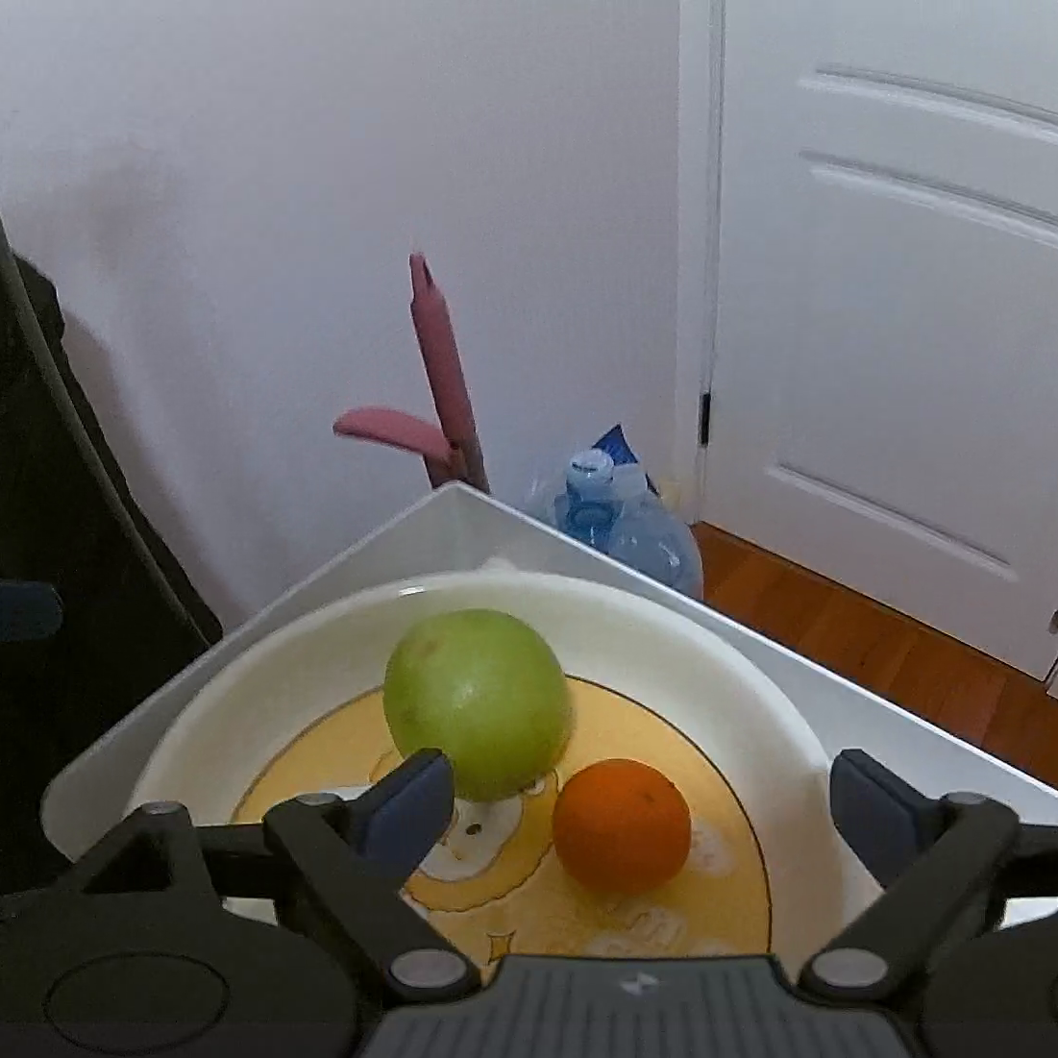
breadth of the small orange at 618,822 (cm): 3.5
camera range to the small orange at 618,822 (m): 0.170
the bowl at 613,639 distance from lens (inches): 8.8
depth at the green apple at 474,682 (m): 0.179
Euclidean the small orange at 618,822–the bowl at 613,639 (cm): 6.7
